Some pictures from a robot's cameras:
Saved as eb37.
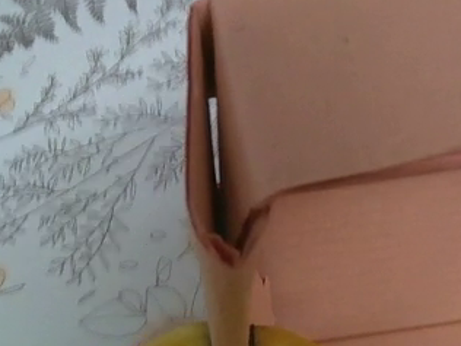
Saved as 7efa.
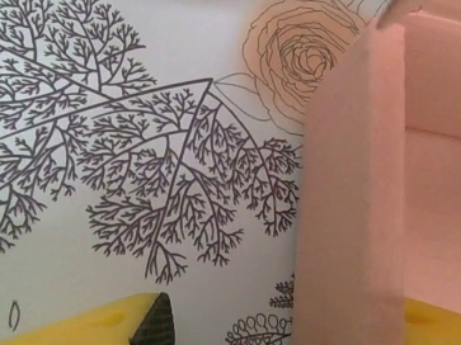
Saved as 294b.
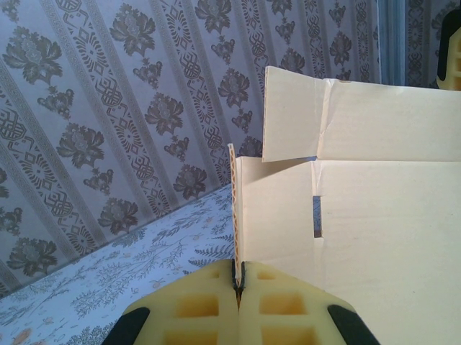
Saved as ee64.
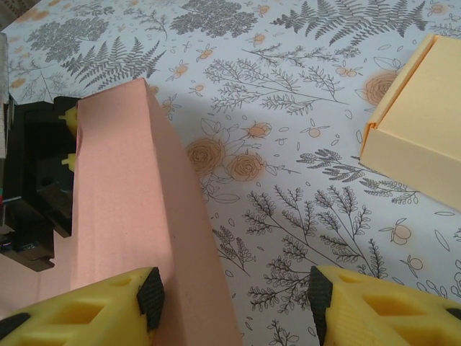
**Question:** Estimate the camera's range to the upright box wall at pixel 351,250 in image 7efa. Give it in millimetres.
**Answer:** 78

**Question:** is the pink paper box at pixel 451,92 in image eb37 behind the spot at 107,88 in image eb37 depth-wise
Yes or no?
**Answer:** no

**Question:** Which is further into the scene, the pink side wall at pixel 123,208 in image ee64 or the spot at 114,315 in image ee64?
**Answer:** pink side wall at pixel 123,208 in image ee64

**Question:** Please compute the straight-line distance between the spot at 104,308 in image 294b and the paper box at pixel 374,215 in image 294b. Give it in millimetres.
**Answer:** 332

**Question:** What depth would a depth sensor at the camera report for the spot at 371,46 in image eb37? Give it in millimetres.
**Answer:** 64

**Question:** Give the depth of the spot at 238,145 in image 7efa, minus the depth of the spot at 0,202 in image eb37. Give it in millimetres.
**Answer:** -129

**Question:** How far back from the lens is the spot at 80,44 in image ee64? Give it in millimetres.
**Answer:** 403

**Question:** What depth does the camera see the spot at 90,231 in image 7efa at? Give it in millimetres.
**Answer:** 104

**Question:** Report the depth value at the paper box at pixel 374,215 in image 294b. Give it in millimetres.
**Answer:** 143

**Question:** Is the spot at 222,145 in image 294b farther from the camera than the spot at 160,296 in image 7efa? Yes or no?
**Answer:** yes

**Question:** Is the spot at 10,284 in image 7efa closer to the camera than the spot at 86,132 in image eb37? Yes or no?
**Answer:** yes

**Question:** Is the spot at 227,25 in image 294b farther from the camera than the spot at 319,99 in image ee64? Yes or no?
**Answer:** yes

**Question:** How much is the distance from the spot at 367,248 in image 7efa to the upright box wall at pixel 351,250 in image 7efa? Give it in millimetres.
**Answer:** 6

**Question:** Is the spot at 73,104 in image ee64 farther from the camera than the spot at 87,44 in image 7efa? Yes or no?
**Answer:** yes

